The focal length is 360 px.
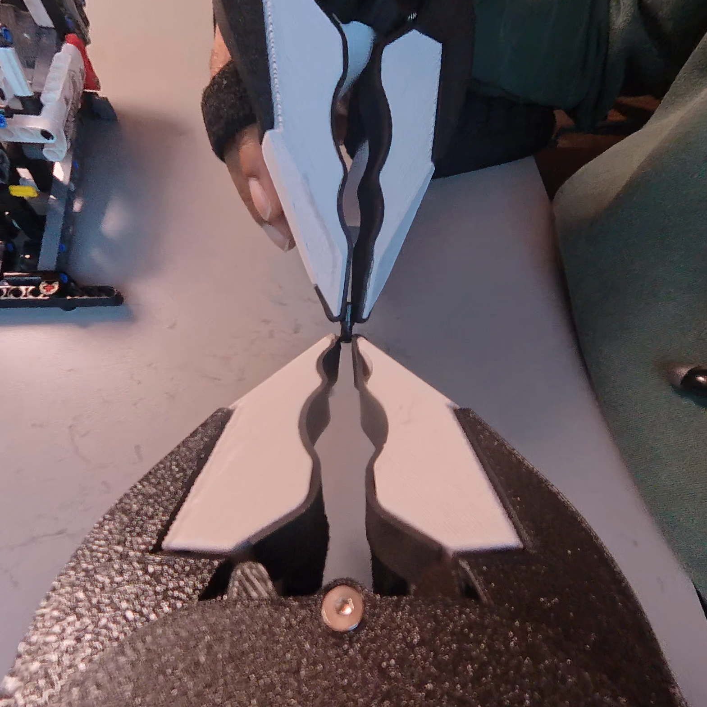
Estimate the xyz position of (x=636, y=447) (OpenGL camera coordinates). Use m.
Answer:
(0.148, -0.050, -0.188)

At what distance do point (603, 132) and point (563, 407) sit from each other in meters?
1.755

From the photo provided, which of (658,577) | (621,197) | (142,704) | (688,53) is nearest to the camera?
(142,704)

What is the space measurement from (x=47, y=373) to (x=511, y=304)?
0.255 m

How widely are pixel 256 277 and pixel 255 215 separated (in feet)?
0.189

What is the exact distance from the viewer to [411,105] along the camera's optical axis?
13.8 centimetres

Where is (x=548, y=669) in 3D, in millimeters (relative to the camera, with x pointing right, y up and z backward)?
(25, -40, -43)

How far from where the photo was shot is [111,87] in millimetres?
274

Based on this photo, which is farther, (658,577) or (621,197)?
(621,197)

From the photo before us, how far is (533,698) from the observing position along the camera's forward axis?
41mm

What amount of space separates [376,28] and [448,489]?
0.165 metres

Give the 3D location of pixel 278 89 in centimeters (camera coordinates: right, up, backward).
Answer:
(-2.4, 8.2, -12.0)

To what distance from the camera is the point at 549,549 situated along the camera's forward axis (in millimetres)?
62

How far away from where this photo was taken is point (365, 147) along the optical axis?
160 millimetres

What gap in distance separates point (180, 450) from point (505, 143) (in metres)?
0.315

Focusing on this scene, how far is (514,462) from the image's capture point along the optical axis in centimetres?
8.0

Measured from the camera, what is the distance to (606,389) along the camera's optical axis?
20.3cm

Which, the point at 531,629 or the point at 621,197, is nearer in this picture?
the point at 531,629

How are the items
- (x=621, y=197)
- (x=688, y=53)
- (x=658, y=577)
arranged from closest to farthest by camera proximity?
(x=658, y=577)
(x=621, y=197)
(x=688, y=53)

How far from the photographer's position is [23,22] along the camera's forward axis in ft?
0.670

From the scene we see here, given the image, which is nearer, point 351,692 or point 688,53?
point 351,692

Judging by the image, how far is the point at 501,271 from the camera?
24.5cm

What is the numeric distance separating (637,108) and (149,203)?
6.790 feet
